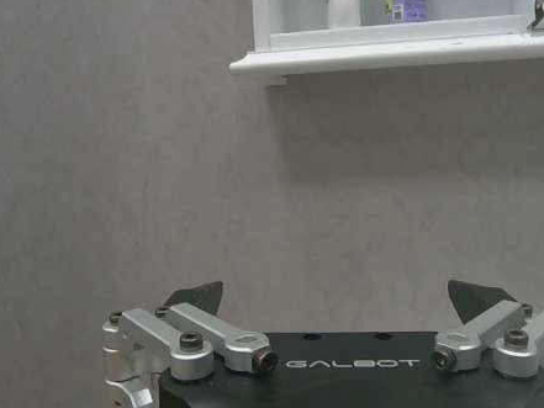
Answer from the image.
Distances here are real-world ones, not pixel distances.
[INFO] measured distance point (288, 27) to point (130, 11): 21.1 centimetres
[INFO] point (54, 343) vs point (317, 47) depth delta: 24.5 centimetres
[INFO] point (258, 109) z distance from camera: 59.4 centimetres
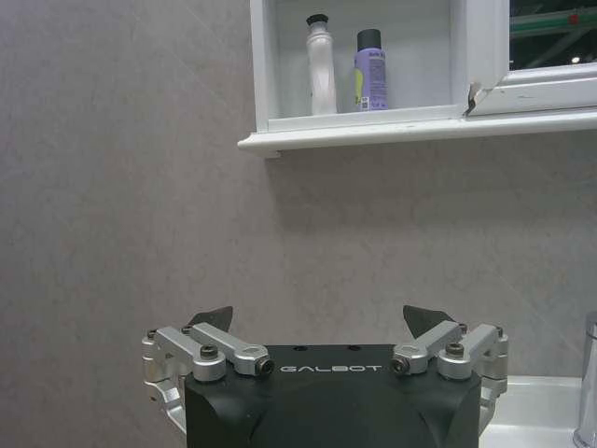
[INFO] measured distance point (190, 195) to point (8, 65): 41.0 centimetres
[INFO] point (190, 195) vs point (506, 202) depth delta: 8.2 centimetres
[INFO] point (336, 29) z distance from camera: 55.7 centimetres
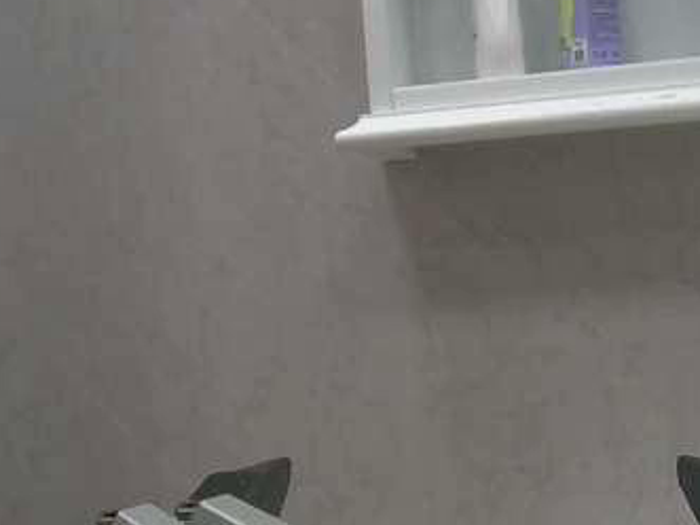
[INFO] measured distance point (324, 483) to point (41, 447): 26.6 centimetres
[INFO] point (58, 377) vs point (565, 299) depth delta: 12.9 centimetres
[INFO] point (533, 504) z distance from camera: 65.7 centimetres
